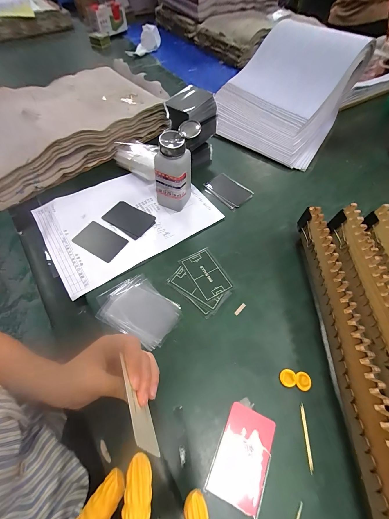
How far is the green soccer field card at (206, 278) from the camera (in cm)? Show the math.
Edge pixels: (192, 254), (218, 295)
Actual span ≈ 7.9 cm
Apparent span = √((218 − 192)² + (295 − 254)²) = 49 px
Focal length ≈ 220 px
Distance = focal length × actual span / apparent span = 220 × 7.9 / 49 = 35.5 cm
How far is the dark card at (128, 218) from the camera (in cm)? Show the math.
Edge pixels: (112, 207), (148, 230)
Actual span ≈ 8.1 cm
Apparent span = √((148 − 112)² + (230 − 207)²) = 43 px
Distance = focal length × actual span / apparent span = 220 × 8.1 / 43 = 41.4 cm
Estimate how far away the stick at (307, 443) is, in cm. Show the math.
Edge pixels: (301, 403), (312, 474)
Actual span ≈ 8.4 cm
Apparent span = √((312 − 301)² + (474 − 403)²) = 72 px
Distance = focal length × actual span / apparent span = 220 × 8.4 / 72 = 25.7 cm
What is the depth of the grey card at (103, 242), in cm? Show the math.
Edge pixels: (81, 230), (119, 252)
Actual span ≈ 7.7 cm
Apparent span = √((119 − 81)² + (252 − 230)²) = 44 px
Distance = focal length × actual span / apparent span = 220 × 7.7 / 44 = 38.5 cm
